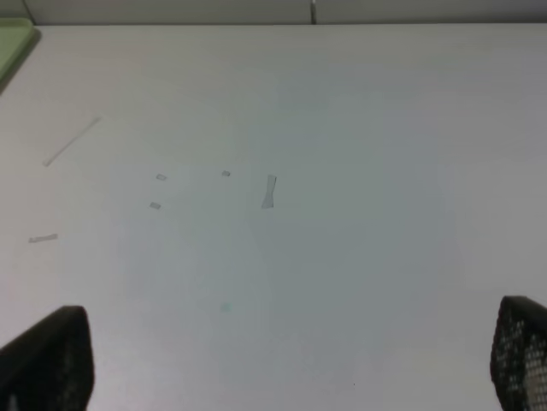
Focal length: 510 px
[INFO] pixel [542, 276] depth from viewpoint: 365 mm
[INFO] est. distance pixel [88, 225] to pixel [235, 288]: 147 mm
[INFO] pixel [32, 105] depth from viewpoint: 558 mm
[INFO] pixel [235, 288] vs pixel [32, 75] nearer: pixel [235, 288]
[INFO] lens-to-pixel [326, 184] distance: 442 mm
